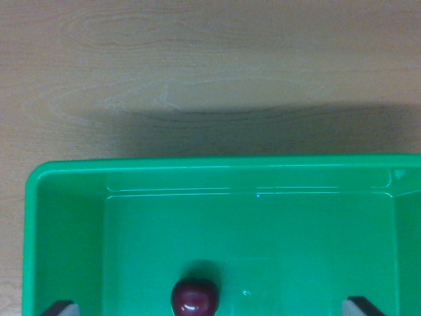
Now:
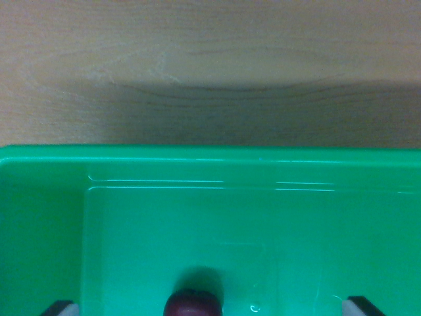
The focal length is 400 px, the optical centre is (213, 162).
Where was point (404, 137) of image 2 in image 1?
[364, 147]
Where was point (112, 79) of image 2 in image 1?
[125, 108]
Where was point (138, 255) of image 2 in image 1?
[149, 252]
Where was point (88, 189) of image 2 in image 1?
[107, 198]
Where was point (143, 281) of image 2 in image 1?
[154, 273]
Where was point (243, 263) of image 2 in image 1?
[236, 255]
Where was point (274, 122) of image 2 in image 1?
[258, 139]
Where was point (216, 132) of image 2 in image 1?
[210, 148]
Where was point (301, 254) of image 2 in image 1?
[283, 246]
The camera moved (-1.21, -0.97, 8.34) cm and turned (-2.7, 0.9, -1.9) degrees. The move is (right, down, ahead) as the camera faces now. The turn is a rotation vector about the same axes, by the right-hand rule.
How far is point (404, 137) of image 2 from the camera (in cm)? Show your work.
In image 1: (364, 147)
Lens distortion: small
Corrected for the turn = (364, 147) rotated by (2.7, -0.9, 1.9) degrees = (358, 133)
Disparity in x = 358 - 404 = -46 px
Pixels from centre = 358 - 213 = 145 px
Depth = (focal length · move right - pixels from centre · move ahead) / disparity = (400 · (-1.21) - 145 · 8.34) / (-46) = (-484 - 1209.3) / (-46) = -1693.3 / (-46) = 36.8 cm
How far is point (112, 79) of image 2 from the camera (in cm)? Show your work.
In image 1: (125, 108)
Lens distortion: small
Corrected for the turn = (125, 108) rotated by (2.7, -0.9, 1.9) degrees = (120, 85)
Disparity in x = 120 - 112 = 8 px, too small to triangulate
Estimated depth ≈ 39.0 cm
